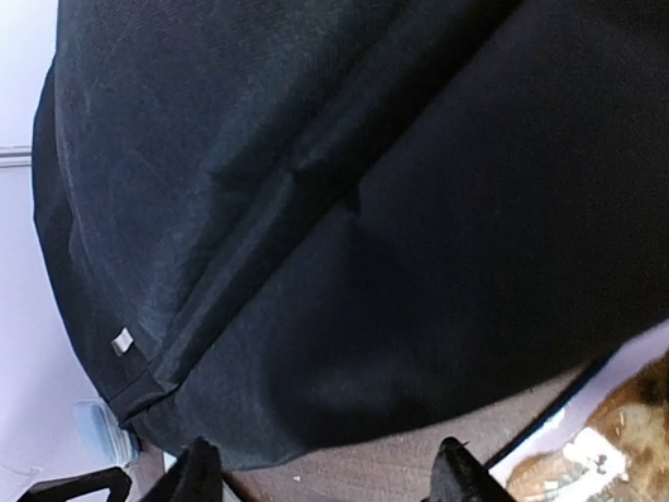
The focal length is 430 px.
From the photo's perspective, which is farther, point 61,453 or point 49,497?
point 61,453

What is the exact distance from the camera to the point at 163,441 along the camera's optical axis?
0.172 metres

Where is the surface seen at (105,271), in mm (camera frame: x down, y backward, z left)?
(9, -157, 93)

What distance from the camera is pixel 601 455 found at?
9.3cm

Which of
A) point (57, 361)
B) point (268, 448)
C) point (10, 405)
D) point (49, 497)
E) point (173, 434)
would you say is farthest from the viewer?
point (57, 361)

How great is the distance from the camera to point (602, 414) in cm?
9.4

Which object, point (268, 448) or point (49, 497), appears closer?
point (268, 448)

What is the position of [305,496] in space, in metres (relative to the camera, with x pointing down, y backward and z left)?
(0.129, -0.201, 0.014)

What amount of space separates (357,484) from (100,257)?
0.481ft

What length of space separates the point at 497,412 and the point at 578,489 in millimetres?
37

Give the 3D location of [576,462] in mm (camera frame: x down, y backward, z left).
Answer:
(60, -99, -69)

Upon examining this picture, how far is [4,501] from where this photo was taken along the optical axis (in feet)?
1.407

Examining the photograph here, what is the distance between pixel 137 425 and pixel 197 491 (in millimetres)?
154

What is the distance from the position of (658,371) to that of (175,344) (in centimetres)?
14.5

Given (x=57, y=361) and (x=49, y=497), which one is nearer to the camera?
(x=49, y=497)

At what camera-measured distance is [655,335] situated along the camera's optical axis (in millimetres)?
84

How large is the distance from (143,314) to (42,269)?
1.947 feet

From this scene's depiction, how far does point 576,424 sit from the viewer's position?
0.329 ft

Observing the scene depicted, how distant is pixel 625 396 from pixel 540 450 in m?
0.032

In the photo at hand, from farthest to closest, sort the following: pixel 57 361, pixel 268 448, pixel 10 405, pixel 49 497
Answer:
1. pixel 57 361
2. pixel 10 405
3. pixel 49 497
4. pixel 268 448

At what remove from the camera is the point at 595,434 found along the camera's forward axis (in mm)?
95

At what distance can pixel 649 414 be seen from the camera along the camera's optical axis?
84mm

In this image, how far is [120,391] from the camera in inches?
7.89
